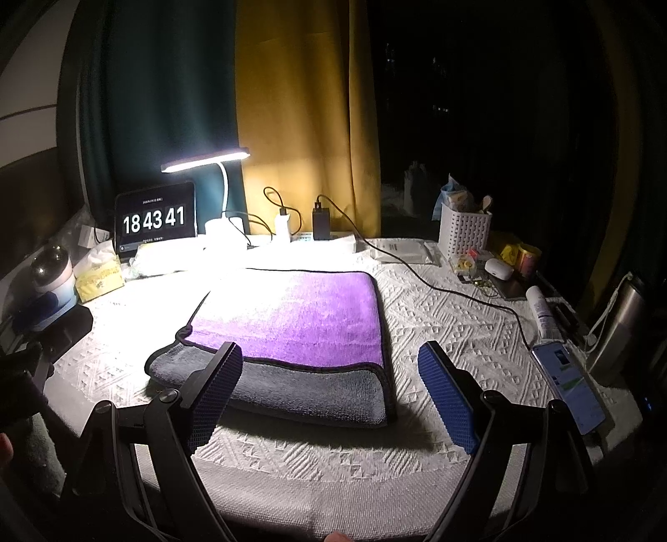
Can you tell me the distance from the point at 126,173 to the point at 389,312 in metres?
0.790

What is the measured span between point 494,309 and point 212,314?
472 mm

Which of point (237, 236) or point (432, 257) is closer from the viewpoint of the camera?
point (432, 257)

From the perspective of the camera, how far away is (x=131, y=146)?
0.502m

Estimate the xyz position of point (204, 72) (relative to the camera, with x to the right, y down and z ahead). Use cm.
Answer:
(-30.1, -47.8, 41.8)

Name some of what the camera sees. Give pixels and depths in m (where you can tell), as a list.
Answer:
- looping black cable (432, 287)
- towel (300, 317): 0.381 m

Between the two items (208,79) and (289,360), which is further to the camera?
(208,79)

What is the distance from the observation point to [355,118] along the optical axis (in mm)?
456

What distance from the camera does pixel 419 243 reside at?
573 millimetres

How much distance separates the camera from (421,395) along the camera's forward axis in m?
0.256

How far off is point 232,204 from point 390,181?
15.74 inches

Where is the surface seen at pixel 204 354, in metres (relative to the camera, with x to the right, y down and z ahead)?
(-0.166, 0.107, 0.299)

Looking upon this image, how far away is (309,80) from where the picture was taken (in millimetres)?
422

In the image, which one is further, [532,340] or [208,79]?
[208,79]

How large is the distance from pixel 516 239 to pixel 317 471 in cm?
65.5

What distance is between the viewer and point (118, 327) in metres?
0.331

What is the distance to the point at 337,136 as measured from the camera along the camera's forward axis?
497 mm

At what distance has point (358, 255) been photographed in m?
0.569
